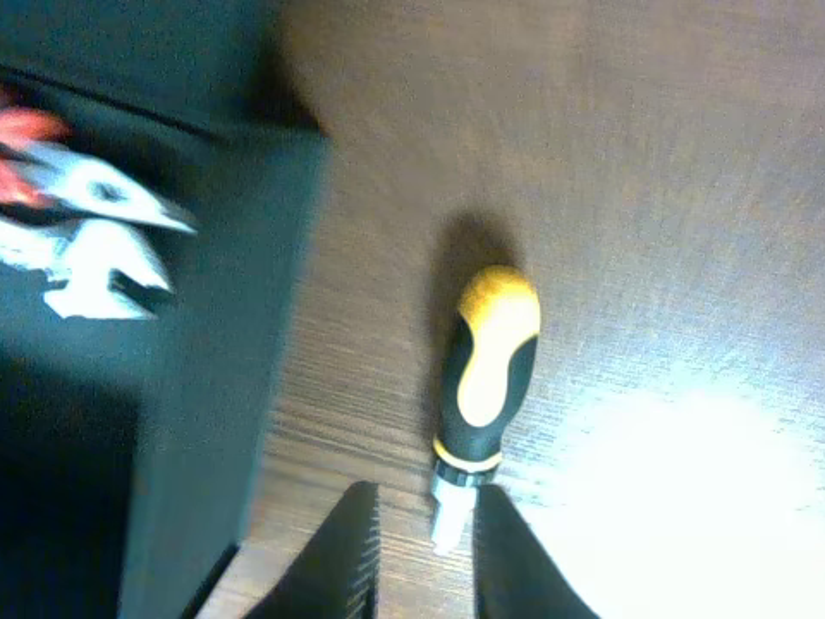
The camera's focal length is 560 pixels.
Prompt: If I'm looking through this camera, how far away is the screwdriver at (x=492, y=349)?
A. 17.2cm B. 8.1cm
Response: A

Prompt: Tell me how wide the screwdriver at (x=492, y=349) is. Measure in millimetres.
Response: 23mm

